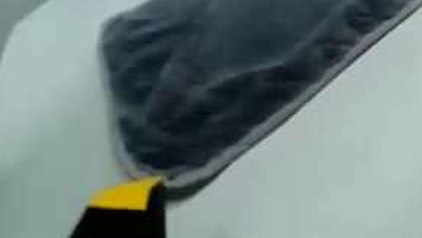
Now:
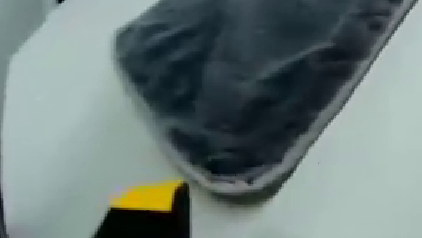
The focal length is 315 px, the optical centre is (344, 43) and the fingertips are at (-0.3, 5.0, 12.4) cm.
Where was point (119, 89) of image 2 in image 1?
[96, 73]
